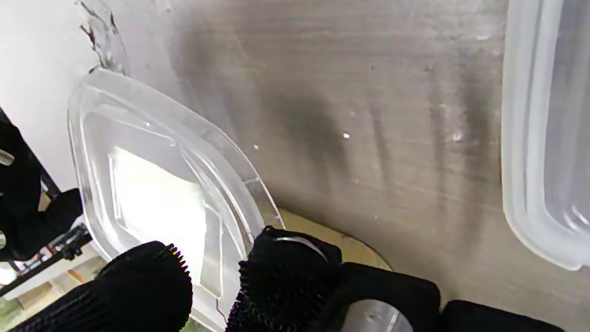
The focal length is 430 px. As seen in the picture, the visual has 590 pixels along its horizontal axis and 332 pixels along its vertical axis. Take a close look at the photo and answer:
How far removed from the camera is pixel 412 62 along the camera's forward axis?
0.155 m

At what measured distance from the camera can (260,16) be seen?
18.7 cm

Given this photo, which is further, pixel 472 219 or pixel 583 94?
pixel 472 219

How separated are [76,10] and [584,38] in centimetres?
29.3

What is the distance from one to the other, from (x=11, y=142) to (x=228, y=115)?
0.449 feet

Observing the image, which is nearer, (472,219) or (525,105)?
(525,105)

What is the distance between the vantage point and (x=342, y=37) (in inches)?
6.55

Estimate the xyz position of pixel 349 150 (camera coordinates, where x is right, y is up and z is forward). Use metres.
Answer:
(0.023, 0.006, 0.199)

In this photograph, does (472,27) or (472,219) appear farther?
(472,219)

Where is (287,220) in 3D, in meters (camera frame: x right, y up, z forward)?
(-0.005, -0.032, 0.255)

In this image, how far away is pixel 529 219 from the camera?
0.513ft

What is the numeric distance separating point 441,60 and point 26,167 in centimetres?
23.2

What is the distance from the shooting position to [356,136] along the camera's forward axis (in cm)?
19.1

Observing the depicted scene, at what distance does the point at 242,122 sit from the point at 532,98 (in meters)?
0.142

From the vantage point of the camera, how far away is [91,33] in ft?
0.987

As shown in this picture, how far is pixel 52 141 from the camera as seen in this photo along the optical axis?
1.877 feet

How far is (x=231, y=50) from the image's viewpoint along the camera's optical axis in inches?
8.31
